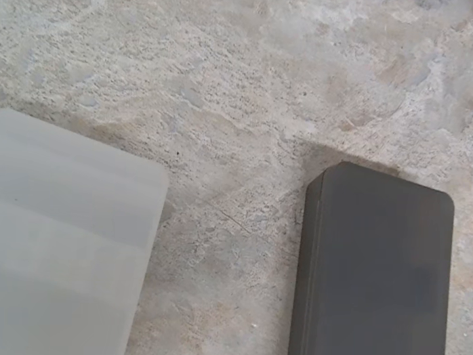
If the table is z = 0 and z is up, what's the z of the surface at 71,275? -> 2.3 cm
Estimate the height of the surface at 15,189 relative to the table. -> 2.5 cm
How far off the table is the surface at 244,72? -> 0.0 cm
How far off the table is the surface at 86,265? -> 2.3 cm
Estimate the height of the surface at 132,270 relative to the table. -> 2.3 cm
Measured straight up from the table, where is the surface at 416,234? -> 2.4 cm
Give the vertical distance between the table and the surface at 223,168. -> 0.0 cm
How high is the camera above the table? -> 19.4 cm
